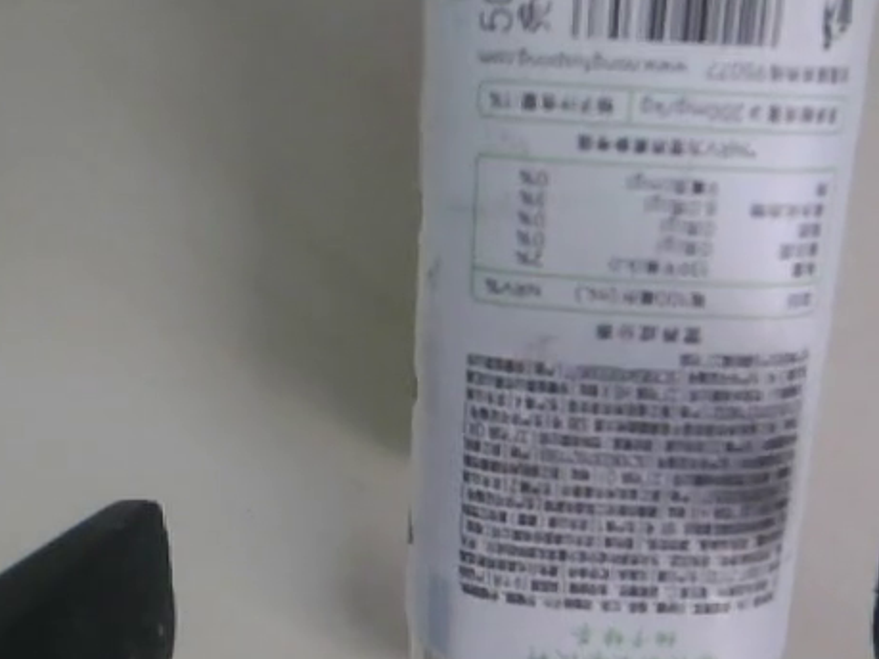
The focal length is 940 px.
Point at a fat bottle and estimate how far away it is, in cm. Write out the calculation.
Position in the image: (623, 271)
Edges: (417, 341), (827, 352)
Apparent span = sqrt((827 - 417)^2 + (352 - 341)^2) = 410 px
Real span: about 5.7 cm
Depth = focal length * real span / apparent span = 940 * 5.7 / 410 = 13.1 cm
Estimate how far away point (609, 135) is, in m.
0.115
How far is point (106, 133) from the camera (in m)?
0.177
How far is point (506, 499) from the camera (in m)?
0.129
